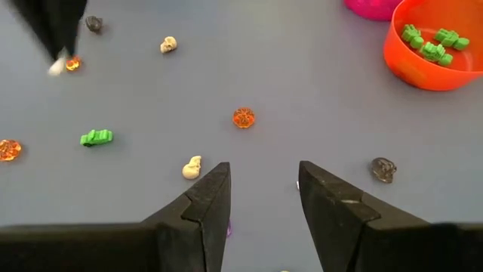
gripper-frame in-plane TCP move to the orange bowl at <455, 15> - 9.5 inches right; 3.4 inches up
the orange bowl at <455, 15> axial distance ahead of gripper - 8.7 inches
